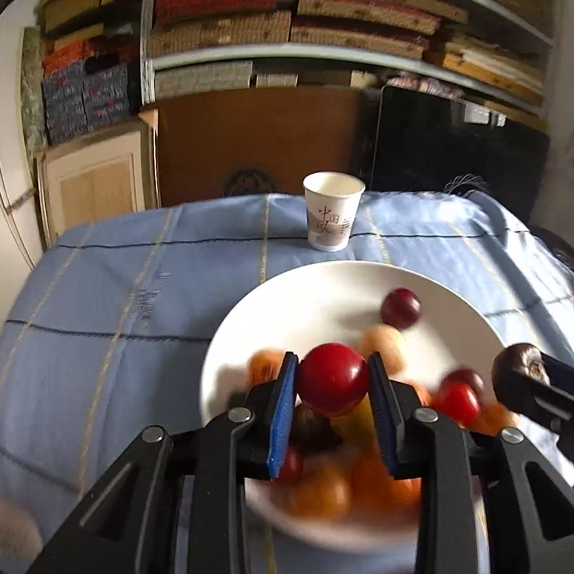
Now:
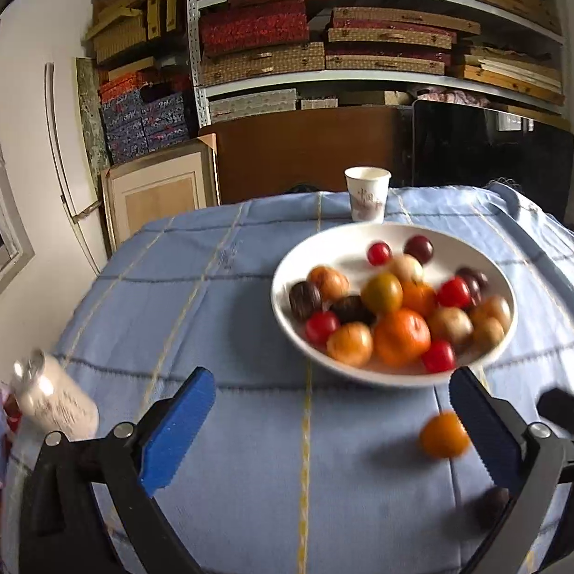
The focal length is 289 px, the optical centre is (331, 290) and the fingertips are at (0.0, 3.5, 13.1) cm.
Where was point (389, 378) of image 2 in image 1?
[372, 540]
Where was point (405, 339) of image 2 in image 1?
[394, 490]
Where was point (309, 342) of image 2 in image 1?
[262, 484]
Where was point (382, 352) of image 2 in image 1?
[362, 500]
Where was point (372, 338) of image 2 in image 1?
[350, 490]
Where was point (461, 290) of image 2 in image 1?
[467, 401]
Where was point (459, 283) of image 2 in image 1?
[464, 390]
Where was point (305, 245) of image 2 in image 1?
[250, 300]
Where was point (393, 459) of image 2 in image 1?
out of view
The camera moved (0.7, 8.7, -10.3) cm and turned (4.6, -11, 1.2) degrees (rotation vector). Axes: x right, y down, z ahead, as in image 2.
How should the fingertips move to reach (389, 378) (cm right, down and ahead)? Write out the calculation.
Match in image 1: (372, 540)
Lens distortion: too large to triangulate
Depth ≈ 20.1 cm
Right of the camera ≈ 4.2 cm
Down from the camera ≈ 6.4 cm
From the fingertips = (right, down, depth) − fingertips = (4.2, 6.4, 20.1) − (0.0, 3.5, 13.1) = (4.2, 2.9, 7.0) cm
If I closed now, would that point be between the fingertips? no
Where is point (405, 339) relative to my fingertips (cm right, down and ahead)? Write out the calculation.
Match in image 1: (394, 490)
Lens distortion: too large to triangulate
Depth ≈ 21.9 cm
Right of the camera ≈ 5.8 cm
Down from the camera ≈ 3.9 cm
From the fingertips = (right, down, depth) − fingertips = (5.8, 3.9, 21.9) − (0.0, 3.5, 13.1) = (5.8, 0.4, 8.8) cm
If I closed now, would that point be between the fingertips? no
